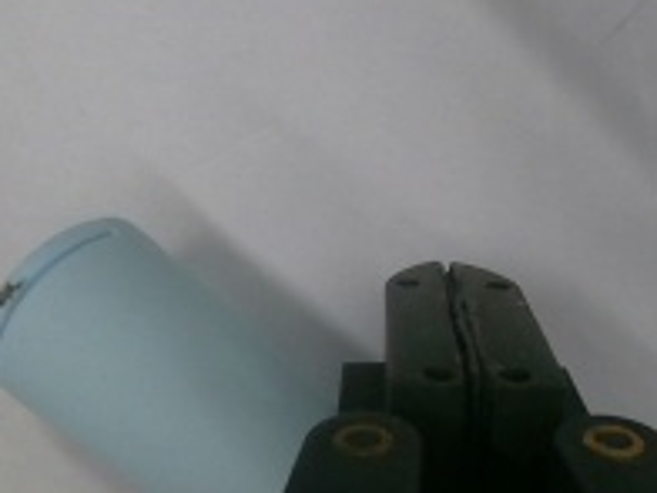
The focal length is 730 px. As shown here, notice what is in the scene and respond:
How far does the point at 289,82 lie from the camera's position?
0.426ft

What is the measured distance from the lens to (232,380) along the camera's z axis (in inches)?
3.84

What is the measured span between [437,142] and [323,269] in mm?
29

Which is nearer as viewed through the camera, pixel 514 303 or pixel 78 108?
pixel 514 303

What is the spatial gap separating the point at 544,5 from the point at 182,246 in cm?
7.4

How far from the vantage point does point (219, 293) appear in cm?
12.6

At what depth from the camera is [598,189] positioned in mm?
119

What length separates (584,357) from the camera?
0.377 ft

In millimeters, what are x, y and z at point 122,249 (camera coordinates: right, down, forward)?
(-33, 1, 123)

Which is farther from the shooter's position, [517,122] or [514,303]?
[517,122]

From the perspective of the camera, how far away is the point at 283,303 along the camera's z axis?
0.408ft

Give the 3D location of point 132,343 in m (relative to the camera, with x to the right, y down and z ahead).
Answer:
(-0.030, 0.015, 0.116)

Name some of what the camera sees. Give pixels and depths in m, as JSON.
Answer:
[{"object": "thick cylindrical handle", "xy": [132, 373], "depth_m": 0.115}]

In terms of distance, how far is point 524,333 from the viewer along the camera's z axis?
8.5 centimetres

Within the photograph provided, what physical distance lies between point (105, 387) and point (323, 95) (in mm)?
60

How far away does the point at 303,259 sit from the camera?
12.5cm

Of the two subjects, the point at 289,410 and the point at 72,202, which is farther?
the point at 72,202

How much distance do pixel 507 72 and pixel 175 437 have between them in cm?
8.0
